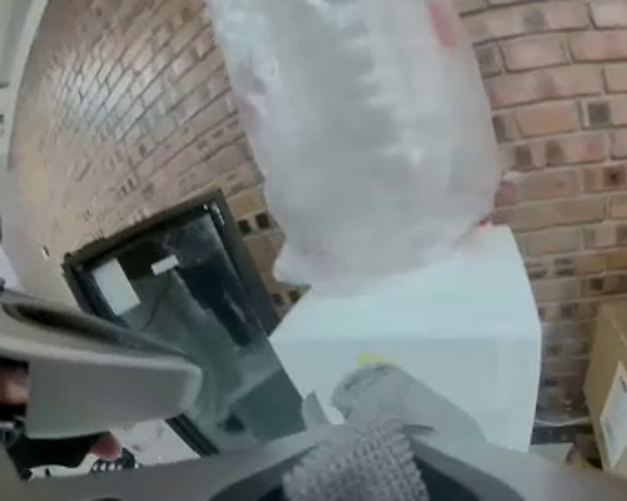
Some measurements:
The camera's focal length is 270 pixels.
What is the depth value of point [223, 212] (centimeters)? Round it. 59 cm, roughly.
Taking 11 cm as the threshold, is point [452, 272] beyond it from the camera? yes
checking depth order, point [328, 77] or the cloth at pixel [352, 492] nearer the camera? The cloth at pixel [352, 492], by the look of it.
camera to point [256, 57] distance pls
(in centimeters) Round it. 24 cm or so.
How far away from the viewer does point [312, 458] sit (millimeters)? Roughly 67 mm.
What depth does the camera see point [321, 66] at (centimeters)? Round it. That's 21 cm.
